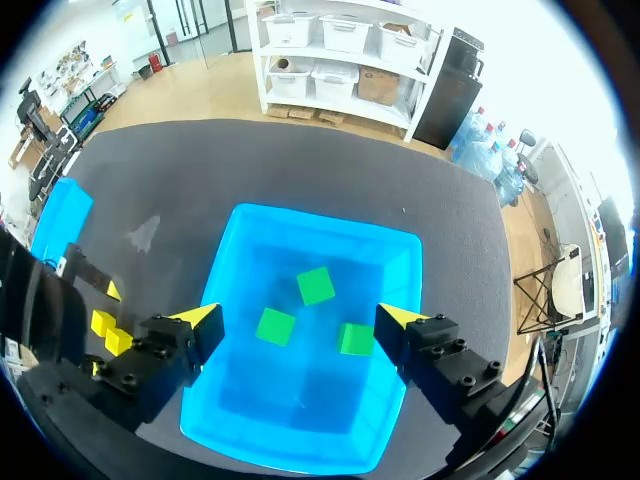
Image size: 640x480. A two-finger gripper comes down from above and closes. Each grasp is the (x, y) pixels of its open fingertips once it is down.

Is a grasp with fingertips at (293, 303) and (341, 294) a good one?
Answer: Yes

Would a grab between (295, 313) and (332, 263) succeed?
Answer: No

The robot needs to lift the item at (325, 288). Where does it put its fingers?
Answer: [[290, 296], [338, 281]]

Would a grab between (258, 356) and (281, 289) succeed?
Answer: Yes

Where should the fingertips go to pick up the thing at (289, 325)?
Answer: [[254, 317], [303, 334]]

